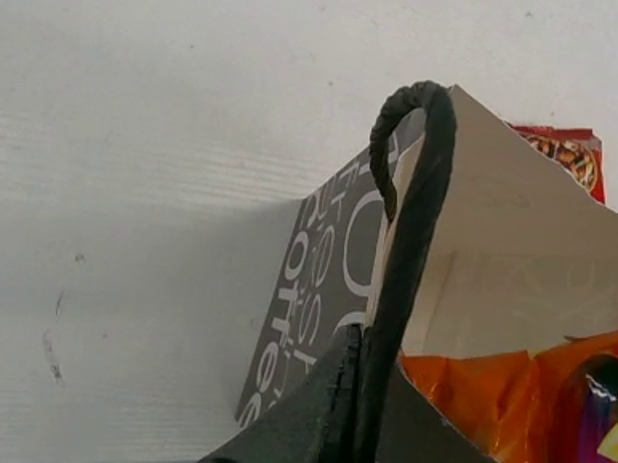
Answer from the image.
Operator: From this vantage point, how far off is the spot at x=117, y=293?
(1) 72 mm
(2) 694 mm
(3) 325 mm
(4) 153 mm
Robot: 3
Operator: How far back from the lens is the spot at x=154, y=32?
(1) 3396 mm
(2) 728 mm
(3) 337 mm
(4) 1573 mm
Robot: 3
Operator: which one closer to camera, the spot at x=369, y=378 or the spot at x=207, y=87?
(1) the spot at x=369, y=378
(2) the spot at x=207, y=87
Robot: 1
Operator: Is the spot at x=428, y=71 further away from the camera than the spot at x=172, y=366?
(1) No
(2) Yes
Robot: 2
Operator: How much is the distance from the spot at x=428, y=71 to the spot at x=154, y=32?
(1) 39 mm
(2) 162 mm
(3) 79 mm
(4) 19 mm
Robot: 2
